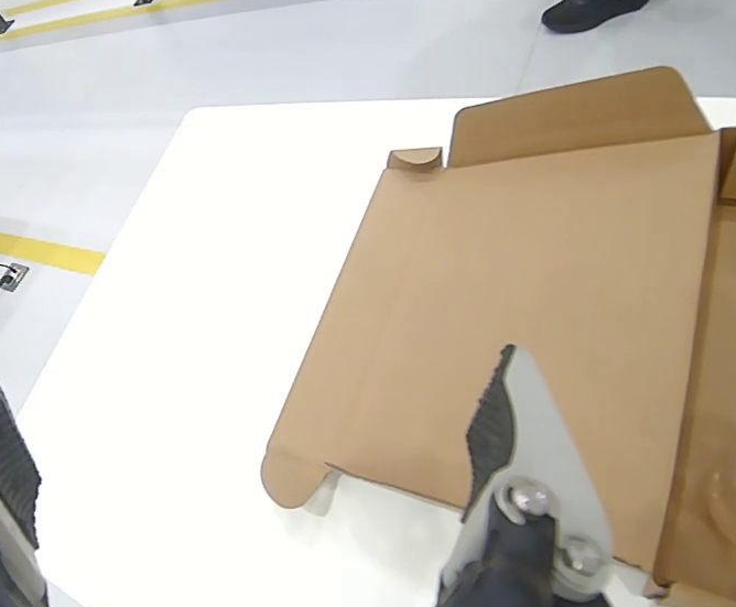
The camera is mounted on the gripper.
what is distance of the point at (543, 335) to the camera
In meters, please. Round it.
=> approximately 0.40 meters
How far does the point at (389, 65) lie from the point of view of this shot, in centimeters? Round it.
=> approximately 190 centimeters
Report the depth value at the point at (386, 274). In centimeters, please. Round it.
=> approximately 49 centimeters
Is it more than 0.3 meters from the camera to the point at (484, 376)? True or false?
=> true
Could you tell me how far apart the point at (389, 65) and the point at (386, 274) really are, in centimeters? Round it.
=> approximately 162 centimeters
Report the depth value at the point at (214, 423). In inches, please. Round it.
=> approximately 18 inches
